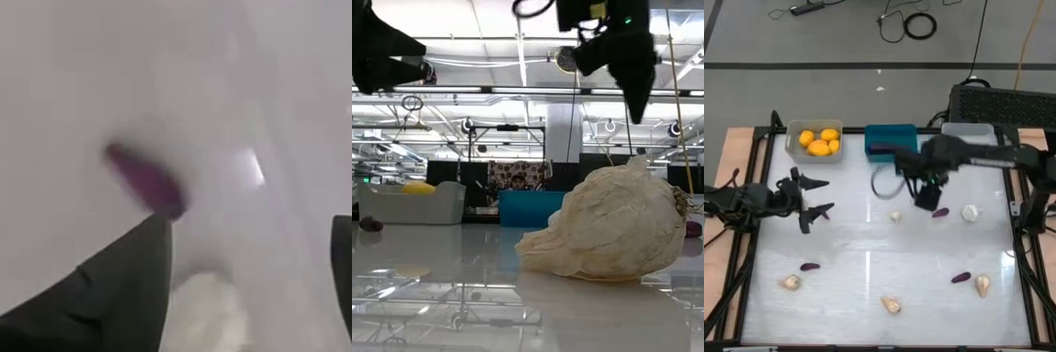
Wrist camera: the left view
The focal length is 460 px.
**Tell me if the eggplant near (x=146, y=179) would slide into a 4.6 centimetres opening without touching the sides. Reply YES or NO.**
YES

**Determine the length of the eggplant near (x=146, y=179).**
5.7 centimetres

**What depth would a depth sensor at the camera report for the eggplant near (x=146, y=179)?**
25.3 centimetres

